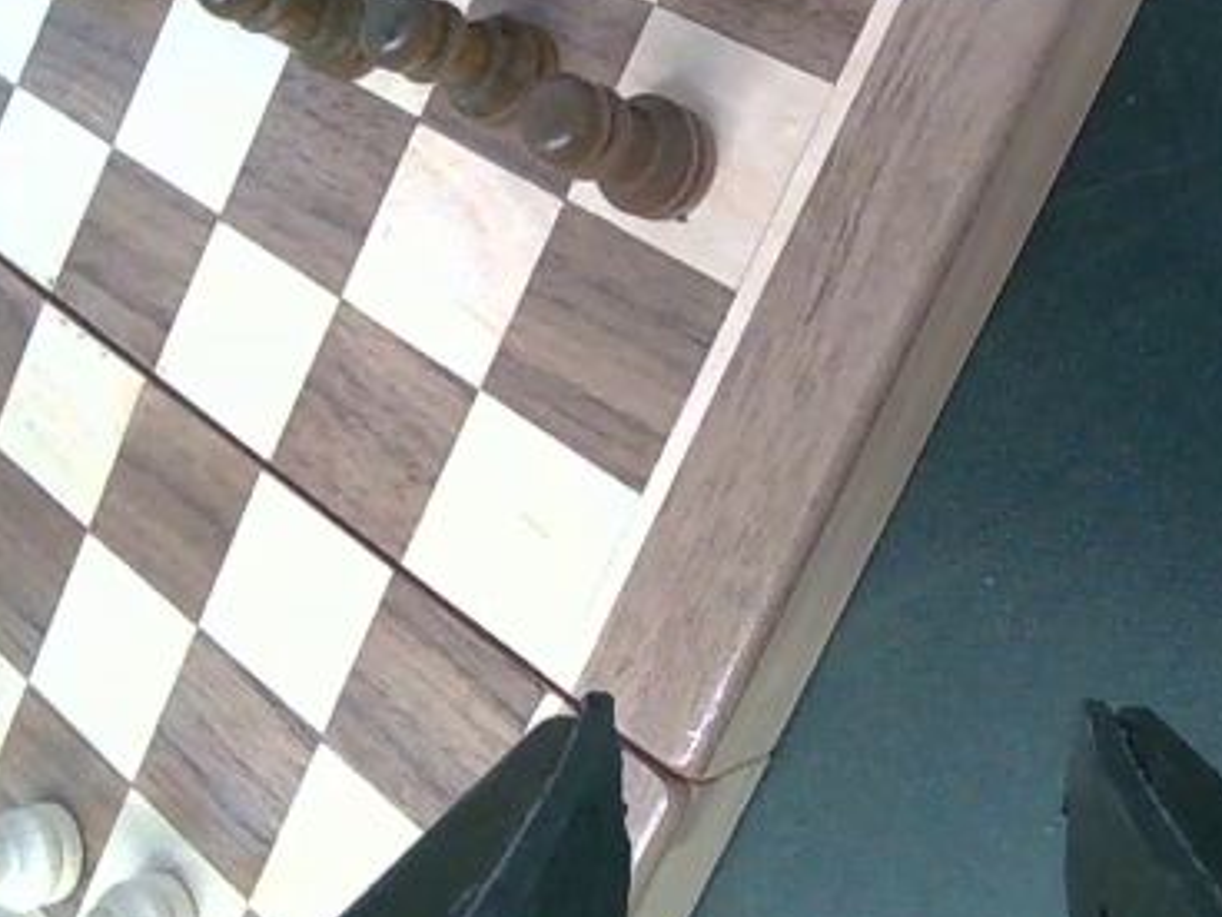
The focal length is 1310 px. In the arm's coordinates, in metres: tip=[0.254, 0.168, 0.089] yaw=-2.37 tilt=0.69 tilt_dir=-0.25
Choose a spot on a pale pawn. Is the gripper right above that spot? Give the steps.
Pale pawn: pixel (18, 865)
Going straight down, the gripper lands at: (1089, 655)
Gap right in the picture ≈ -0.162 m
Gap up in the picture ≈ -0.038 m
Picture right, in the arm's axes = (cos(yaw), sin(yaw)) = (cos(-2.37), sin(-2.37)) = (-0.717, -0.697)
Picture up, in the arm's axes = (-sin(yaw), cos(yaw)) = (0.697, -0.717)
Move = gap right × picture right + gap up × picture up = -0.162 × (-0.717, -0.697) + (-0.038) × (0.697, -0.717) = (0.090, 0.140) m
New position = tip + move = (0.254, 0.168) + (0.090, 0.140) = (0.344, 0.308) m
Distance to move = √(0.090² + 0.140²) = 0.166 m
Lined up (within 0.02 m)? 0.166 ≥ 0.02, so no
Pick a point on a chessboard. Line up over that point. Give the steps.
Chessboard: pixel (283, 443)
Going straight down, the gripper lands at: (1089, 655)
Gap right in the picture ≈ -0.117 m
Gap up in the picture ≈ 0.029 m
Picture right, in the arm's axes = (cos(yaw), sin(yaw)) = (cos(-2.37), sin(-2.37)) = (-0.717, -0.697)
Picture up, in the arm's axes = (-sin(yaw), cos(yaw)) = (0.697, -0.717)
Move = gap right × picture right + gap up × picture up = -0.117 × (-0.717, -0.697) + 0.029 × (0.697, -0.717) = (0.104, 0.061) m
New position = tip + move = (0.254, 0.168) + (0.104, 0.061) = (0.358, 0.229) m
Distance to move = √(0.104² + 0.061²) = 0.121 m
Lined up before moving (within 0.02 m)? 0.121 ≥ 0.02, so no
